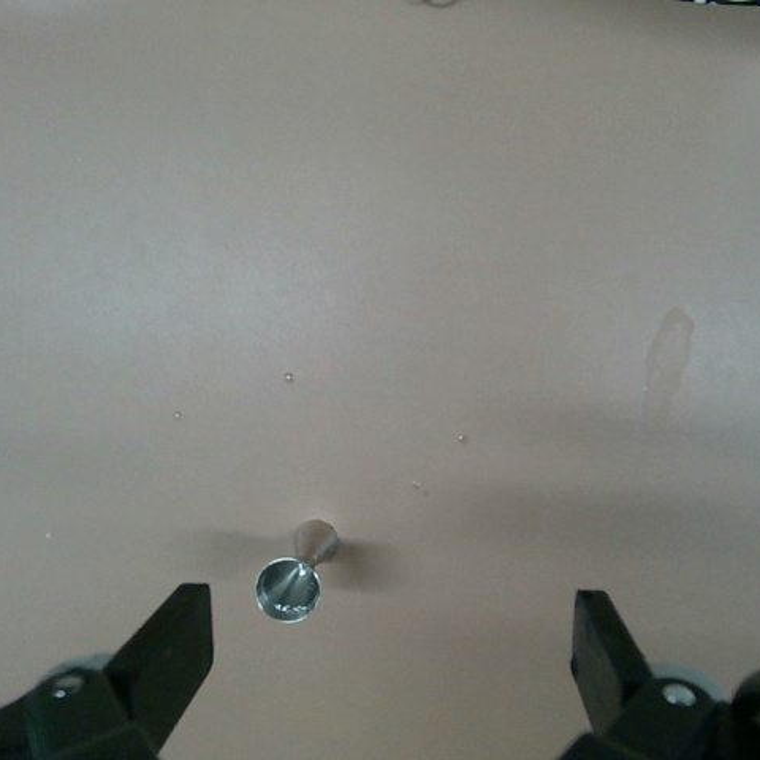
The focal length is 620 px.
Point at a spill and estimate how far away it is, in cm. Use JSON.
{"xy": [667, 360], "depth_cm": 56.2}
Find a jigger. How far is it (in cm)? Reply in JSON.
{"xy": [287, 586], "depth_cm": 46.1}
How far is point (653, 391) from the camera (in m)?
0.563
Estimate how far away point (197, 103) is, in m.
0.540
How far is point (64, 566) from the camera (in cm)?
56.1
